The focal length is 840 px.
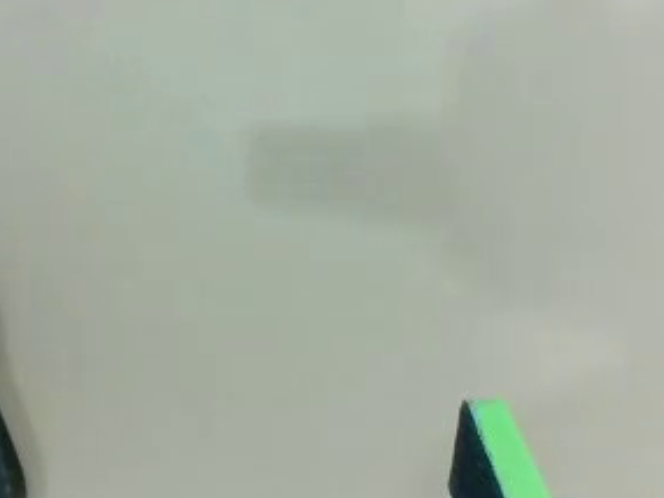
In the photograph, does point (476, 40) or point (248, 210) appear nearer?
point (476, 40)

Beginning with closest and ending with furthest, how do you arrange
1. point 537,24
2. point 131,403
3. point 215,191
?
1. point 537,24
2. point 215,191
3. point 131,403

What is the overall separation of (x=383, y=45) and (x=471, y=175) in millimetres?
60

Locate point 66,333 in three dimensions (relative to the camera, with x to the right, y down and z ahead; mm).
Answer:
(-115, 38, 355)

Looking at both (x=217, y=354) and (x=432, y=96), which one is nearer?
(x=432, y=96)

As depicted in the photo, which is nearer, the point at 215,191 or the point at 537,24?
the point at 537,24

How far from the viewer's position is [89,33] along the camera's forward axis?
315mm

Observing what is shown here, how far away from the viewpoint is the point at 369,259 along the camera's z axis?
0.337 metres

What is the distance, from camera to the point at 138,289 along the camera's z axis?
347 mm

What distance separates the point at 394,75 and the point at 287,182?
0.193 feet

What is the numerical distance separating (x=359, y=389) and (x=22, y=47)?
7.82 inches

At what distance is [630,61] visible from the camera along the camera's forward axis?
308 millimetres

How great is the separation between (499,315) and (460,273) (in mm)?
25

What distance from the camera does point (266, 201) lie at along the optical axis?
1.089ft

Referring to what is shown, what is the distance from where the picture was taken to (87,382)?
36.2 cm

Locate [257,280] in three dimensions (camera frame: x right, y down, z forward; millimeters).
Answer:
(-30, 13, 342)

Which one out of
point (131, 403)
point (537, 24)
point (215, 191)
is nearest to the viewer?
point (537, 24)

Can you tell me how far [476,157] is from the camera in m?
0.322

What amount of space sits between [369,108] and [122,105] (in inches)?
3.82

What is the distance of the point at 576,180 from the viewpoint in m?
0.322

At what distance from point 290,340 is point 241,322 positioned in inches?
0.85

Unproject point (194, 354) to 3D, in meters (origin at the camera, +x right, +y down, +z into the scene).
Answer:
(-0.057, 0.045, 0.354)

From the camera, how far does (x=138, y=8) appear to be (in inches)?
12.27
